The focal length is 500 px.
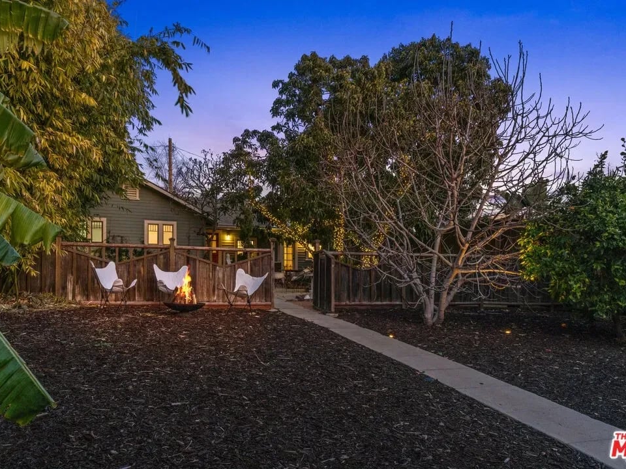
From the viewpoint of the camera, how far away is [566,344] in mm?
7918

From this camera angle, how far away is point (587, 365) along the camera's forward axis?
651 cm

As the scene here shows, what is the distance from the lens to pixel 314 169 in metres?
16.5

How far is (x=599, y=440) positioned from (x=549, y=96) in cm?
562

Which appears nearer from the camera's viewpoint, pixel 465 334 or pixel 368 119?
pixel 465 334

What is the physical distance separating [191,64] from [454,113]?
616 centimetres

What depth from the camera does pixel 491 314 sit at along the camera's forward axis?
36.0 ft

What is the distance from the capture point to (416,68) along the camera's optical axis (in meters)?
8.84

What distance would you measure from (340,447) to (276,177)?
14.4 metres

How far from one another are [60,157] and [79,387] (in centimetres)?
653

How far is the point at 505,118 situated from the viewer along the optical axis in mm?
8161

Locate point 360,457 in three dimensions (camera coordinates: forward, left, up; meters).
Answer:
(3.50, -0.34, -1.57)

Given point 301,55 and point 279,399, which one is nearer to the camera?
point 279,399

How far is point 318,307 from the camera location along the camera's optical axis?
1189cm

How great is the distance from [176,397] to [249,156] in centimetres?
1476

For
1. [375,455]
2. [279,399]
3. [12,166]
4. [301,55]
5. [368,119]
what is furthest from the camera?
[301,55]

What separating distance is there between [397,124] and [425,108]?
56.6 inches

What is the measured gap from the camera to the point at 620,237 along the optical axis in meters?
7.43

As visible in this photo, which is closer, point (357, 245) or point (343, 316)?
point (343, 316)

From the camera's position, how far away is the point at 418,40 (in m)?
17.6

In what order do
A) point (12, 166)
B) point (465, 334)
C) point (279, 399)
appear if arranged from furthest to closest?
point (465, 334) > point (279, 399) > point (12, 166)

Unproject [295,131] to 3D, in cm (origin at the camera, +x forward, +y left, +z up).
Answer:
(1851, 67, 385)

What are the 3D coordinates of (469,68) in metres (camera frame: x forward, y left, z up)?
(8.71, -2.73, 2.90)
